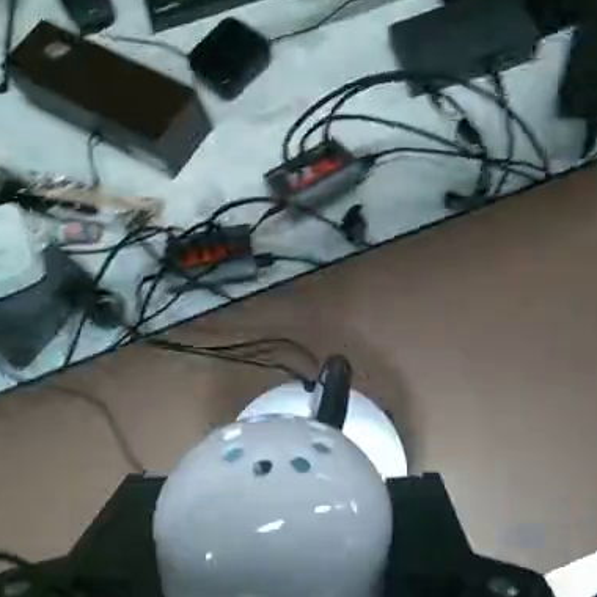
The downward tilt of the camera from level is 69°.
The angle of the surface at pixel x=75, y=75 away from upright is 88°.
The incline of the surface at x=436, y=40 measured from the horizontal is 4°.
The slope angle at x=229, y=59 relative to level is 3°.
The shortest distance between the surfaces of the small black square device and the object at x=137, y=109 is 3.3 centimetres.
